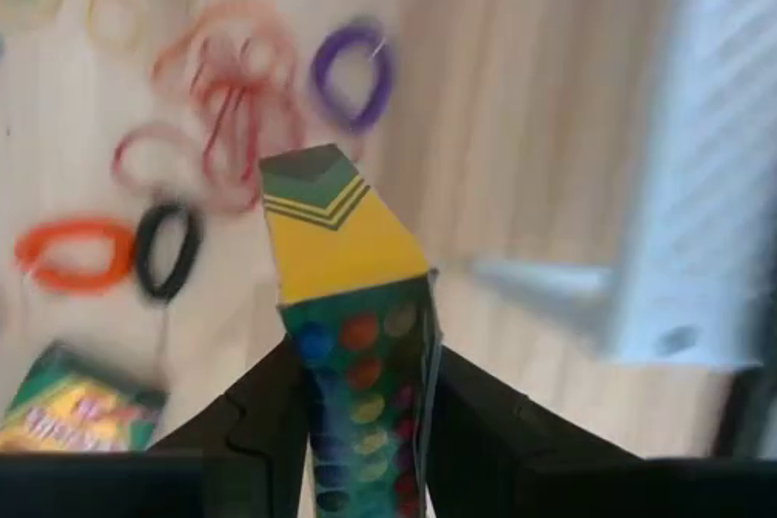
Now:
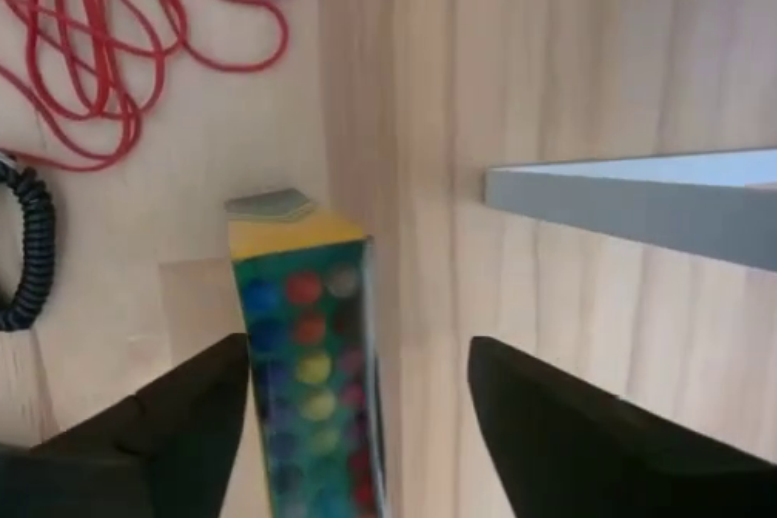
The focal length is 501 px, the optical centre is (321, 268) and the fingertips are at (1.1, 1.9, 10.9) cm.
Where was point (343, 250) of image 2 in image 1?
[403, 287]
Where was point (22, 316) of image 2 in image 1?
[165, 297]
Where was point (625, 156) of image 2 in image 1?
[567, 263]
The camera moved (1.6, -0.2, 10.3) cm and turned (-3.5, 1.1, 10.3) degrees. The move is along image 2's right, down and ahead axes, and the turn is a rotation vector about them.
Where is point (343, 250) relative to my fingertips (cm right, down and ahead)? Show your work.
In image 1: (403, 287)
Lens distortion: too large to triangulate
Depth ≈ 9.2 cm
Right of the camera = (x - centre x) * depth / focal length = (343 - 321) * 9.2 / 501 = 0.4 cm
Down from the camera = (y - centre y) * depth / focal length = (250 - 268) * 9.2 / 501 = -0.3 cm
Offset = (right, down, depth) - fingertips = (0.4, -0.3, 9.2) - (1.1, 1.9, 10.9) = (-0.7, -2.2, -1.7) cm
Would the fingertips close on that exact spot? no
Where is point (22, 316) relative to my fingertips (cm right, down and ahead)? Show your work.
In image 1: (165, 297)
Lens distortion: small
Without the rotation = (165, 297) rotated by (3.5, -1.1, -10.3) degrees = (160, 295)
Parallax in x = 160 - 22 = 138 px
Pixels from centre = 160 - 321 = -161 px
Depth = (focal length * move right - pixels from centre * move ahead) / parallax = (501 * 1.6 - (-161) * 10.3) / 138 = (801.6 - (-1658.3)) / 138 = 2459.9 / 138 = 17.8 cm
Right of the camera = (x - centre x) * depth / focal length = (22 - 321) * 17.8 / 501 = -10.6 cm
Down from the camera = (y - centre y) * depth / focal length = (316 - 268) * 17.8 / 501 = 1.7 cm
Offset = (right, down, depth) - fingertips = (-10.6, 1.7, 17.8) - (1.1, 1.9, 10.9) = (-11.7, -0.2, 6.9) cm
Would the fingertips close on that exact spot? no
